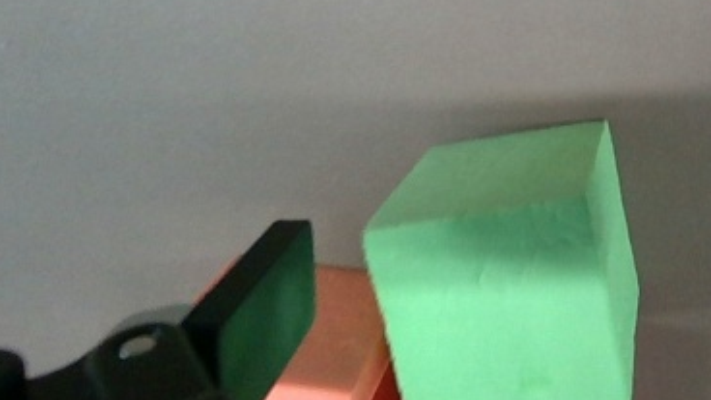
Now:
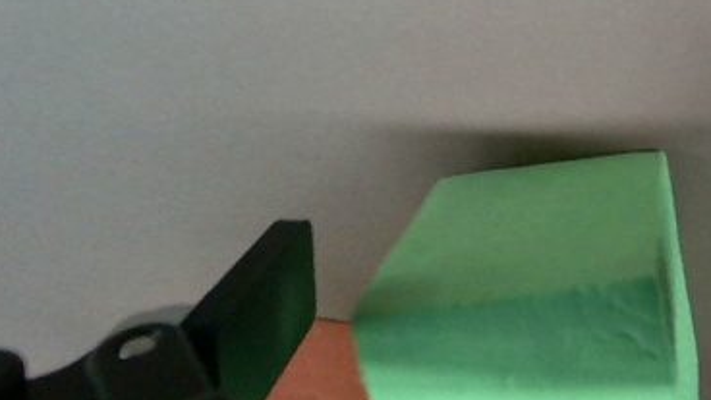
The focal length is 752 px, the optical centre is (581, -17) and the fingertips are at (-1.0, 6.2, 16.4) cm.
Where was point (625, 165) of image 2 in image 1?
[576, 131]
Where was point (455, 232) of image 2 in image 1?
[440, 182]
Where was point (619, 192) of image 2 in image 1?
[569, 149]
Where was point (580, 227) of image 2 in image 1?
[537, 170]
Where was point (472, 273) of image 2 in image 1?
[453, 204]
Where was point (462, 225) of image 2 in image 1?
[446, 177]
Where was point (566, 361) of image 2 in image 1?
[523, 262]
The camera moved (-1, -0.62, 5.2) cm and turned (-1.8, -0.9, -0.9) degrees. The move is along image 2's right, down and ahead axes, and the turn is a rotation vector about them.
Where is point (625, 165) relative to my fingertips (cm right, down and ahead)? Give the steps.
Same point in image 1: (576, 131)
Lens distortion: small
Corrected for the turn = (576, 131) rotated by (1.8, 0.9, 0.9) degrees = (586, 107)
Parallax in y = 107 - 165 = -58 px
Pixels from centre = 107 - (-17) = 124 px
Depth = (focal length * move down - pixels from centre * move ahead) / parallax = (752 * (-0.62) - 124 * 5.2) / (-58) = (-466.24 - 644.8) / (-58) = -1111.04 / (-58) = 19.2 cm
Right of the camera = (x - centre x) * depth / focal length = (625 - 581) * 19.2 / 752 = 1.1 cm
Down from the camera = (y - centre y) * depth / focal length = (165 - (-17)) * 19.2 / 752 = 4.6 cm
From the fingertips = (right, down, depth) - fingertips = (1.1, 4.6, 19.2) - (-1.0, 6.2, 16.4) = (2.1, -1.6, 2.8) cm
Between the fingers? no
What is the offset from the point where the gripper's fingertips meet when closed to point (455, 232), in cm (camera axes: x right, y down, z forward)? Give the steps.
Same point in image 1: (440, 182)
Lens distortion: small
Corrected for the turn = (440, 182) rotated by (1.8, 0.9, 0.9) degrees = (450, 154)
Parallax in y = 154 - 232 = -78 px
Pixels from centre = 154 - (-17) = 171 px
Depth = (focal length * move down - pixels from centre * move ahead) / parallax = (752 * (-0.62) - 171 * 5.2) / (-78) = (-466.24 - 889.2) / (-78) = -1355.44 / (-78) = 17.4 cm
Right of the camera = (x - centre x) * depth / focal length = (455 - 581) * 17.4 / 752 = -2.9 cm
Down from the camera = (y - centre y) * depth / focal length = (232 - (-17)) * 17.4 / 752 = 5.8 cm
From the fingertips = (right, down, depth) - fingertips = (-2.9, 5.8, 17.4) - (-1.0, 6.2, 16.4) = (-1.9, -0.4, 1.0) cm
Between the fingers? maybe
